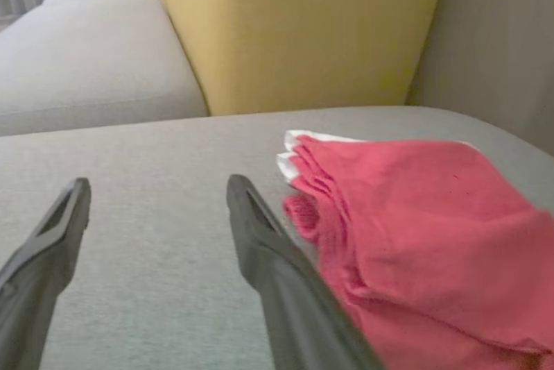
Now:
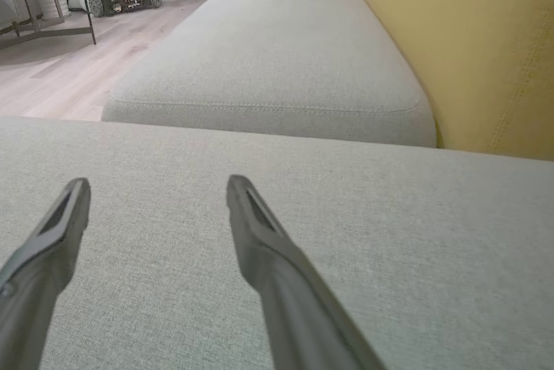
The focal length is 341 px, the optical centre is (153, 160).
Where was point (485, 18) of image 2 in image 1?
[211, 10]
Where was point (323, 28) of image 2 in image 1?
[116, 33]
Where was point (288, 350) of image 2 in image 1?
on the gripper
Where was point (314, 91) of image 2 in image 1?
[100, 87]
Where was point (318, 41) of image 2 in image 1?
[109, 44]
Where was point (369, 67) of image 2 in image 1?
[147, 62]
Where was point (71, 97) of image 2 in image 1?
out of view
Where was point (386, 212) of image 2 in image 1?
[111, 174]
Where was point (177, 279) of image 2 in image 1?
out of view
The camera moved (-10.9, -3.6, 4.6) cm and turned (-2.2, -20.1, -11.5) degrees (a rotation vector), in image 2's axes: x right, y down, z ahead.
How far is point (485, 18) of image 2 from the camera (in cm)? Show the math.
Match in image 1: (211, 10)
Lens distortion: too large to triangulate
Depth ≈ 42.2 cm
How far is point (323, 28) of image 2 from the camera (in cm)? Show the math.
Match in image 1: (116, 33)
Lens distortion: small
Without the rotation = (116, 33) rotated by (2.2, 20.1, 11.5) degrees = (266, 20)
Parallax in x = 266 - 323 = -57 px
Pixels from centre = 266 - 153 = 113 px
Depth = (focal length · move right - pixels from centre · move ahead) / parallax = (341 · (-10.9) - 113 · 4.6) / (-57) = (-3716.9 - 519.8) / (-57) = -4236.7 / (-57) = 74.3 cm
